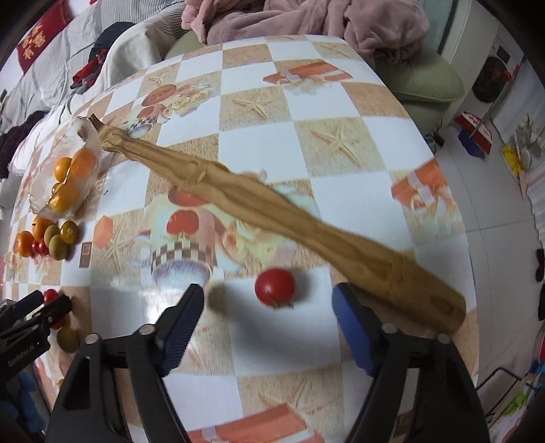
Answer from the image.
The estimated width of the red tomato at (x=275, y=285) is 22mm.
